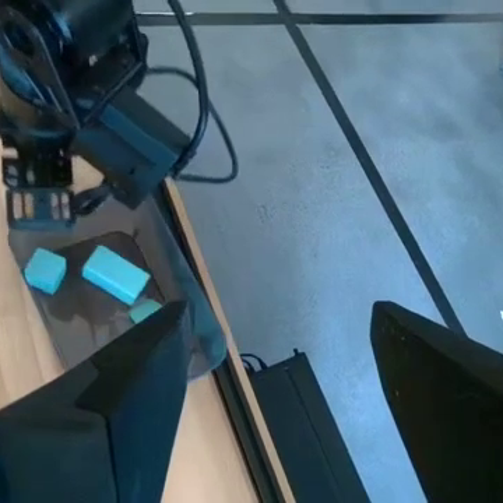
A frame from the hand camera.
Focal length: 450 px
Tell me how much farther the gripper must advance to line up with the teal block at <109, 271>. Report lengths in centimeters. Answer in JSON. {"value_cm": 32.9}
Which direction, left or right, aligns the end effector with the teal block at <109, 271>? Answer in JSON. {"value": "left"}
